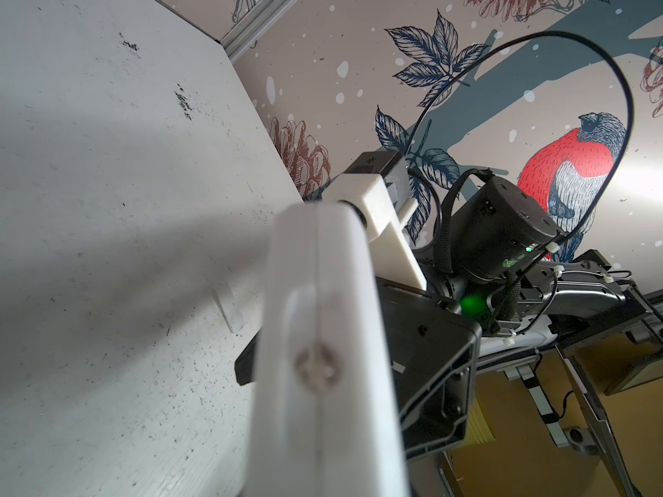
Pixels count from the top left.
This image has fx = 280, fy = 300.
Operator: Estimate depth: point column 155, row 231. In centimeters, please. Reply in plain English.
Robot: 30.3 cm.
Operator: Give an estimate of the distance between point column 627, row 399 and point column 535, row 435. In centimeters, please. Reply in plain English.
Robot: About 23.2 cm.
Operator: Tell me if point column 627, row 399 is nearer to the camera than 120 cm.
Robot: Yep
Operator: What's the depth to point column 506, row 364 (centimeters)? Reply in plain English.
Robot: 73.2 cm, roughly.
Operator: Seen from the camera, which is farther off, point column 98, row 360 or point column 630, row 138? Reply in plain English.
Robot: It would be point column 630, row 138.
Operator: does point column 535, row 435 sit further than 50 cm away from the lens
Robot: Yep
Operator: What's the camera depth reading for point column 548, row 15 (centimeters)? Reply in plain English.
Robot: I'd say 55.8 cm.
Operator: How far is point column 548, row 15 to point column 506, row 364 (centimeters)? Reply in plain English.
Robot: roughly 73.2 cm
